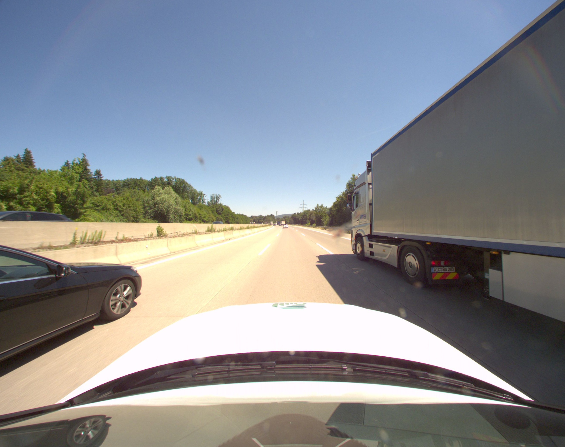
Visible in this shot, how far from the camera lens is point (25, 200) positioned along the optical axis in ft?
77.1

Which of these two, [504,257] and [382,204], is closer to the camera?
[504,257]

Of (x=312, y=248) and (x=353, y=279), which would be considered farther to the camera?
(x=312, y=248)

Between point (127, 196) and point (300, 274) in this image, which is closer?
point (300, 274)

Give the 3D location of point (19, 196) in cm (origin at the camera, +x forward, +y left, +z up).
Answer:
(2335, 2954, 275)

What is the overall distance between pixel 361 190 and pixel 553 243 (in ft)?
21.0

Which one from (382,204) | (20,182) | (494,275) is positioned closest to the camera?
(494,275)

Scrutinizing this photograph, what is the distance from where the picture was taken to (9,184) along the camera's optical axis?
84.3ft

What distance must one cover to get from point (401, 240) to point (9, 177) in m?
39.1

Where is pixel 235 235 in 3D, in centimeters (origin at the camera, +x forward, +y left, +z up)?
(2674, 644, -168)

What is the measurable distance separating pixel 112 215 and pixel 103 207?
197cm

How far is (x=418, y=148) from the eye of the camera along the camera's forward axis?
189 inches

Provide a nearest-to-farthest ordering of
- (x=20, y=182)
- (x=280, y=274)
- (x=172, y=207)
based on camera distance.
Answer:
(x=280, y=274)
(x=20, y=182)
(x=172, y=207)

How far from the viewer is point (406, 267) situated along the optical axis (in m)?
5.40

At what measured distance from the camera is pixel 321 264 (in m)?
7.95

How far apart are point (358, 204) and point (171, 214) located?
54599mm

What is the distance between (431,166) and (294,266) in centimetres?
503

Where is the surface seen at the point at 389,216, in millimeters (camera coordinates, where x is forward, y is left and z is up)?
(6119, -2983, 171)

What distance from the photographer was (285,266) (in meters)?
7.66

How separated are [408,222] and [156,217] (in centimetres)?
5681

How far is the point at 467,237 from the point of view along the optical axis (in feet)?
11.6

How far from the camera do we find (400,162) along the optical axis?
5.51 m

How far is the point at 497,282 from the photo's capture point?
3530mm
